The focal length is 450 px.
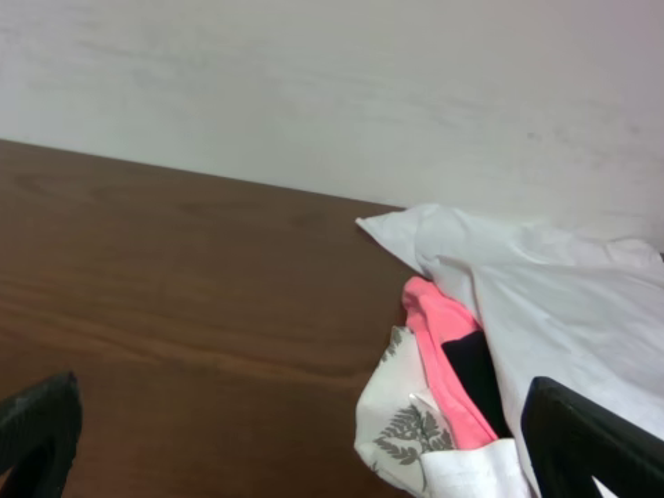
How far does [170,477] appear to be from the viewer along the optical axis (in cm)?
24.2

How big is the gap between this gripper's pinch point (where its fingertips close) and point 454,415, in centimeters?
23.5

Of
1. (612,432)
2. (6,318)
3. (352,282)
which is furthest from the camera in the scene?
(352,282)

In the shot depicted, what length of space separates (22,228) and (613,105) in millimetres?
669

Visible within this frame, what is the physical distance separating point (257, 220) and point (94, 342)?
0.244 metres

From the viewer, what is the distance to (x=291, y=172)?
23.65 inches

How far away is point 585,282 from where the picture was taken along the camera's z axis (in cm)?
44.1

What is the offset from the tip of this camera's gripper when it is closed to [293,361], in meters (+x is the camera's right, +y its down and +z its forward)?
(-0.022, 0.051, 0.243)

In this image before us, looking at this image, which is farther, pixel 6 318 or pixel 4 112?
pixel 4 112

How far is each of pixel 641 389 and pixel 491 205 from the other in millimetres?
361

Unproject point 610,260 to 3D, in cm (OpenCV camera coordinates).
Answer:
(36.4, 1.5, 61.0)

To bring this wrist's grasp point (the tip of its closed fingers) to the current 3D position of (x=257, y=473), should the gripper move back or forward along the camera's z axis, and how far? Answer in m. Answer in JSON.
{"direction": "forward", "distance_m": 0.162}

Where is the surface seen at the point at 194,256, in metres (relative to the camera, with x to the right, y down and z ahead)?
(-0.135, 0.007, 0.430)

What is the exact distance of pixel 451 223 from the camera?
0.580m

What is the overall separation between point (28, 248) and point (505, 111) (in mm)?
542

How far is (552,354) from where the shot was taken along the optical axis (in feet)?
1.042

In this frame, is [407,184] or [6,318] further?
[407,184]

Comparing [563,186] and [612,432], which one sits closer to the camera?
[612,432]

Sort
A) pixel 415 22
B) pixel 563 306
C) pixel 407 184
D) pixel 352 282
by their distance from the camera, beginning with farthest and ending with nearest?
pixel 407 184
pixel 415 22
pixel 352 282
pixel 563 306

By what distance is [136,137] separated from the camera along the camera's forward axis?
57.5cm

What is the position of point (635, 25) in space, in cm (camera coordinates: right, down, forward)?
(33.3, -24.6, 51.2)

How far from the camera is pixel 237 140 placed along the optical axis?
0.577m

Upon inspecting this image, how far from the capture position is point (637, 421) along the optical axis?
27.6 cm

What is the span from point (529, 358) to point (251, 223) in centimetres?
31.7

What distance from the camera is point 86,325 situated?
32.3cm

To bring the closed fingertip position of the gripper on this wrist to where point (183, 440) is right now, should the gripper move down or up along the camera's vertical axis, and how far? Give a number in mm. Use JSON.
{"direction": "down", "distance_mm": 81}

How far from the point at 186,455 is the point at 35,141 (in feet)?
1.721
